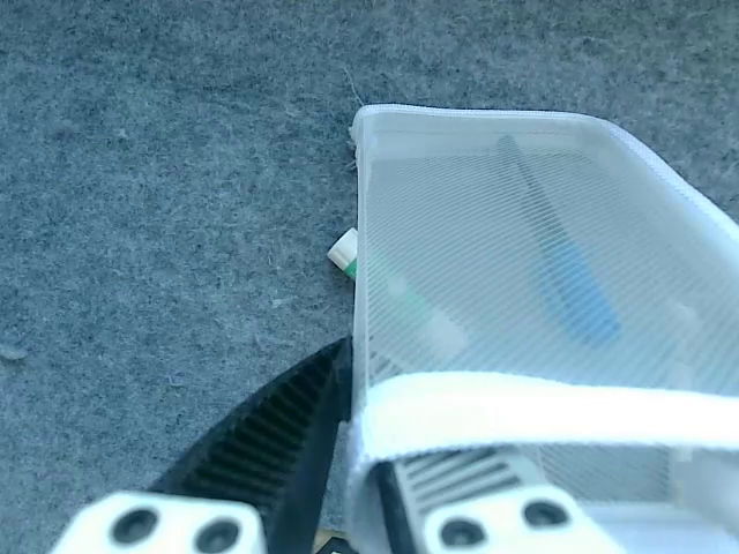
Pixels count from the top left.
Estimate depth: pixel x=567, y=82. In centimeters, please. Tell me briefly. Somewhere near 26.6cm.
Estimate depth: pixel x=132, y=461. In centimeters, please. Tell me briefly. Somewhere near 29.2cm.
Estimate depth: pixel x=208, y=260. In centimeters, please. Tell me briefly. Somewhere near 28.1cm.
Estimate depth: pixel x=266, y=114. In centimeters, please. Tell me briefly. Somewhere near 27.4cm.
Estimate depth: pixel x=56, y=347. In centimeters, please. Tell me briefly. Somewhere near 28.9cm.
